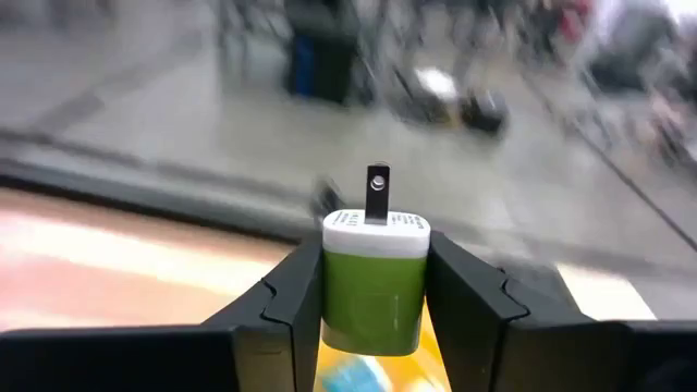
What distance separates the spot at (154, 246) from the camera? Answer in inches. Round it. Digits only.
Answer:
11
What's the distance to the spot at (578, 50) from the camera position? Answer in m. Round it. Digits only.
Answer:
3.48
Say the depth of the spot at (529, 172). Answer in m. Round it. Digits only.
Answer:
2.68
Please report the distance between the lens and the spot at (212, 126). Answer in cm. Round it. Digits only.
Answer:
212
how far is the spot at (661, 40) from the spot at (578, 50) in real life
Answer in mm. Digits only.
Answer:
650
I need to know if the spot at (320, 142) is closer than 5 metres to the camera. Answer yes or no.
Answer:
Yes
